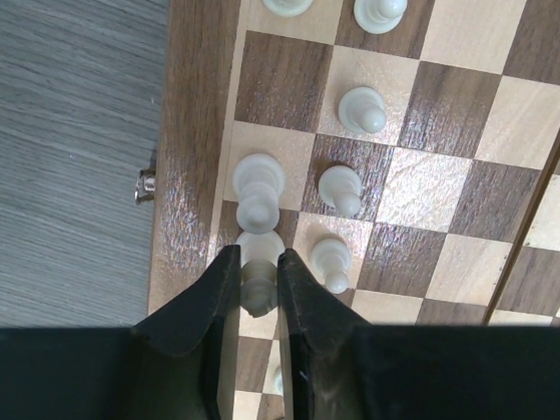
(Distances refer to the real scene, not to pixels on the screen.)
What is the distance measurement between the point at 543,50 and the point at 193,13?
11.9cm

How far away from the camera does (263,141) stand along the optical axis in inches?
6.18

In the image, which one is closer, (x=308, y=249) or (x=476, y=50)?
(x=476, y=50)

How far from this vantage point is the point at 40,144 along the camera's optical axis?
0.178 metres

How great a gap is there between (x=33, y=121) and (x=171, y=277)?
0.086 meters

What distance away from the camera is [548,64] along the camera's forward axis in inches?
5.95

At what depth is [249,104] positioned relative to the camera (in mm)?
152

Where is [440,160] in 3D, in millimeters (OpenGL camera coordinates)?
(59, 18, -163)

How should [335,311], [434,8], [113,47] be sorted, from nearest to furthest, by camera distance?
[335,311]
[434,8]
[113,47]

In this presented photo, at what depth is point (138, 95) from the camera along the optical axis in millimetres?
173

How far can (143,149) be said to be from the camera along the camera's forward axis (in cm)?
18.1

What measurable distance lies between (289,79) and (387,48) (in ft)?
0.113

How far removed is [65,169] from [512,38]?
17.9 centimetres

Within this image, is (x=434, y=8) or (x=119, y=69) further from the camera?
(x=119, y=69)

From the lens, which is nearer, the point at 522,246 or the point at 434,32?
the point at 434,32

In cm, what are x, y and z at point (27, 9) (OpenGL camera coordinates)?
(-9.6, 7.6, -15.8)

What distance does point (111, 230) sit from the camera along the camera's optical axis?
19.4cm

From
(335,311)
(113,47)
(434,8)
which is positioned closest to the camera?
(335,311)

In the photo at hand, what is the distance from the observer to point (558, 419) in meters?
0.030

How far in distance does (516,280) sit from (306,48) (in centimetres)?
12.9

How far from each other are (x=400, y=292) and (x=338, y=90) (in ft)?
0.288

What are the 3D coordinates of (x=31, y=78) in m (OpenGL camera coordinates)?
(-0.099, 0.052, -0.168)

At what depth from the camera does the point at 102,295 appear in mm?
206
